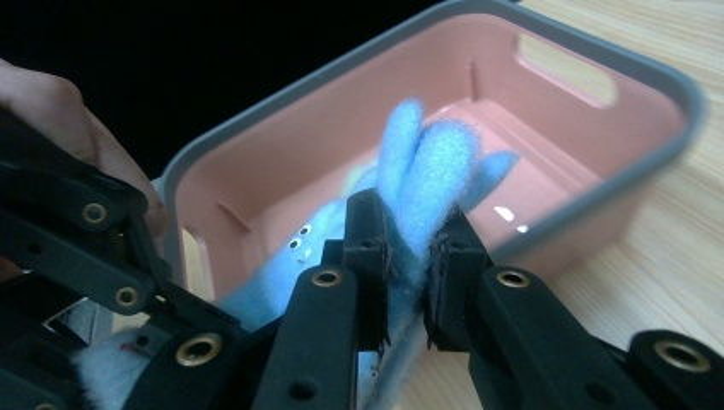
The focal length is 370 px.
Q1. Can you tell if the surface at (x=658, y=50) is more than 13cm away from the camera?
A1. Yes.

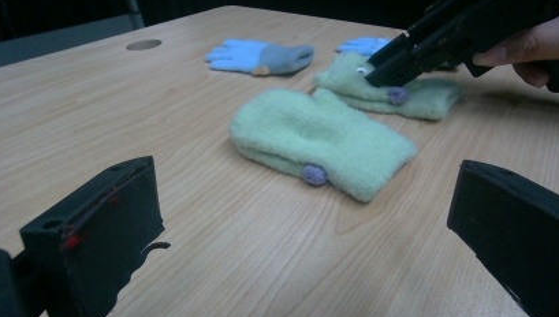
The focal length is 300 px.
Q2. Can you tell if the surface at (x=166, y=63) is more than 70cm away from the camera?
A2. No.

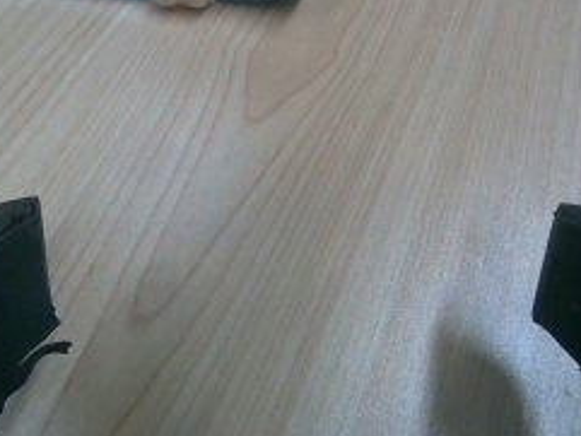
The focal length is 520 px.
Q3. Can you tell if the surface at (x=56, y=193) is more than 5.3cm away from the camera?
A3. Yes.

